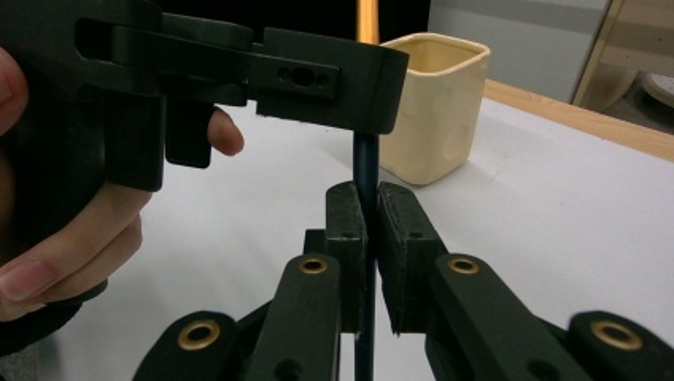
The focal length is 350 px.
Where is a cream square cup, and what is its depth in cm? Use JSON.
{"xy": [425, 148], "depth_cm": 28.3}
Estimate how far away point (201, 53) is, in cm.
8.7
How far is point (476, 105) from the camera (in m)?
0.29
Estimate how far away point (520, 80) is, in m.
1.38
